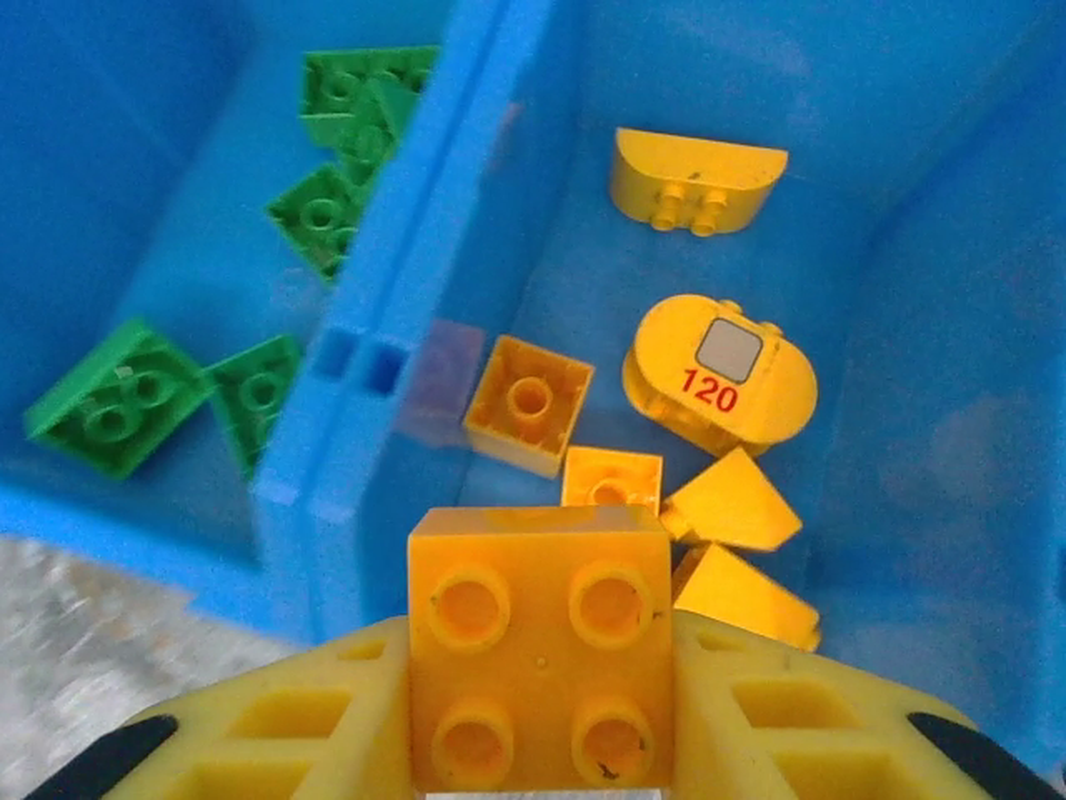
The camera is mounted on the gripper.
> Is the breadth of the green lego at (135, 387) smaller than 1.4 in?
No.
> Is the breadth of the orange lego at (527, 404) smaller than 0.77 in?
No.
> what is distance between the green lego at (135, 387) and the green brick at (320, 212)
Roughly 9.0 cm.
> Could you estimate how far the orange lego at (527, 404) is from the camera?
It's about 21.1 cm away.
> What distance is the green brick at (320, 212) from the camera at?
24.6 cm or so.
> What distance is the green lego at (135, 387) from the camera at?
It's roughly 22.0 cm from the lens.
